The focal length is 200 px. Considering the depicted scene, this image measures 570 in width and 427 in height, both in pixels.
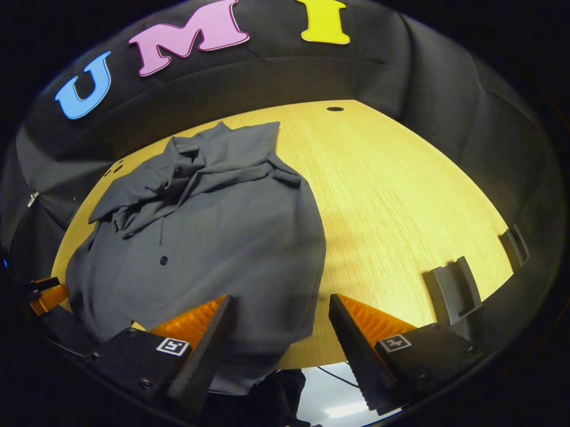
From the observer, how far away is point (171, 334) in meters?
0.070

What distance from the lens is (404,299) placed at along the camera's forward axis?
0.135 metres

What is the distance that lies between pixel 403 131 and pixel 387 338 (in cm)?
46.9

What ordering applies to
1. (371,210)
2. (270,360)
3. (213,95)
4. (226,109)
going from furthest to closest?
(226,109), (213,95), (371,210), (270,360)

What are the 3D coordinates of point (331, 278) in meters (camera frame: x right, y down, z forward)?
(0.044, 0.069, 0.167)

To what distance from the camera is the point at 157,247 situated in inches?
8.87

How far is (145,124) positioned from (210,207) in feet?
2.015

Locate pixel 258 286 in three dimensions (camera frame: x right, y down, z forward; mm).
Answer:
(-25, 79, 169)

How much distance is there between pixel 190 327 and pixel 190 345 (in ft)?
0.086

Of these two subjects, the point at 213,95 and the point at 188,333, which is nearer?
the point at 188,333

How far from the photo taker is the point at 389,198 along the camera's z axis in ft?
0.732

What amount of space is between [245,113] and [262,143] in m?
0.382

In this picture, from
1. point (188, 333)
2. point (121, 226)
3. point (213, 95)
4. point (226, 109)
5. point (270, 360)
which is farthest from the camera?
point (226, 109)

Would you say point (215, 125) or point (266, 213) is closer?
point (266, 213)

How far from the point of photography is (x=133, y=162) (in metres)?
0.531

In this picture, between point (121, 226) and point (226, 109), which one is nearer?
point (121, 226)

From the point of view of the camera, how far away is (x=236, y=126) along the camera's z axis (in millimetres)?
513

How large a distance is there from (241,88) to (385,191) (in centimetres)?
58.6

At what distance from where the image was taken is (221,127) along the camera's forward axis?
0.467m

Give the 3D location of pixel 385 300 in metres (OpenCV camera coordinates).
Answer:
(0.093, 0.089, 0.140)

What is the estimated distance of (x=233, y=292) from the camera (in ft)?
0.542

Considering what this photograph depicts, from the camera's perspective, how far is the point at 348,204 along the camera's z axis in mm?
228

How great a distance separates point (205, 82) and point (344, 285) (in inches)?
27.45
